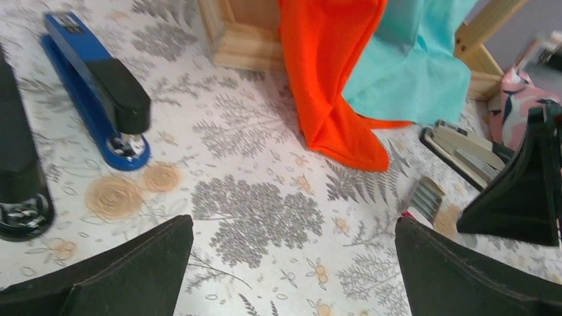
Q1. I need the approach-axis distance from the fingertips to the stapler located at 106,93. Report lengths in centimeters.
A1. Close to 12.4 cm.

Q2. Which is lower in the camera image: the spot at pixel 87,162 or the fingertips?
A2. In the camera image, the fingertips appear lower than the spot at pixel 87,162.

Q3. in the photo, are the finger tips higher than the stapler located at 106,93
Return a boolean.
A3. False.

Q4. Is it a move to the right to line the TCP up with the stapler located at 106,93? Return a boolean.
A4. false

